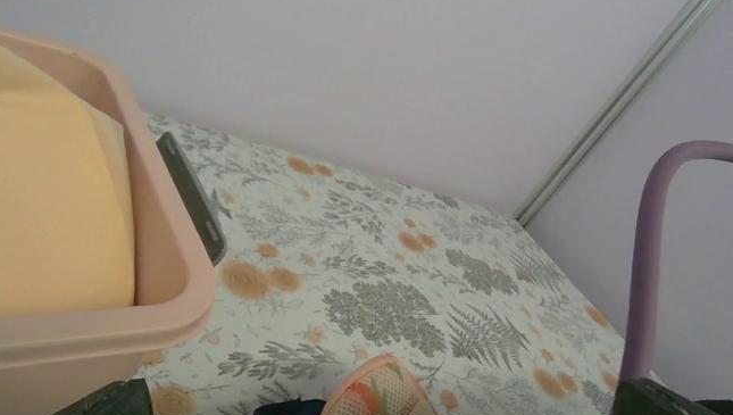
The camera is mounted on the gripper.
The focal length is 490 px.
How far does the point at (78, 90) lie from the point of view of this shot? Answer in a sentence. The distance from the camera to the point at (78, 90) comes out to 28.8 centimetres.
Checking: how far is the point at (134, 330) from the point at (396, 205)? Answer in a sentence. The actual distance between the point at (134, 330) and the point at (396, 205) is close to 58.5 centimetres.
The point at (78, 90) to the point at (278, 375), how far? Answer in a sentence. As the crow flies, the point at (78, 90) to the point at (278, 375) is 23.2 centimetres.
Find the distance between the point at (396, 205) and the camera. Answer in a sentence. In camera coordinates, the point at (396, 205) has a depth of 73.1 centimetres.
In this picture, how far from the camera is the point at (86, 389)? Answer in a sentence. Seen from the camera, the point at (86, 389) lies at a depth of 18.8 centimetres.
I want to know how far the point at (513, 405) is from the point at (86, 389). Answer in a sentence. The 3D distance between the point at (513, 405) and the point at (86, 389) comes to 41.2 centimetres.
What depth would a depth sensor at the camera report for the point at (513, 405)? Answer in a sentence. The point at (513, 405) appears at a camera distance of 48.4 centimetres.
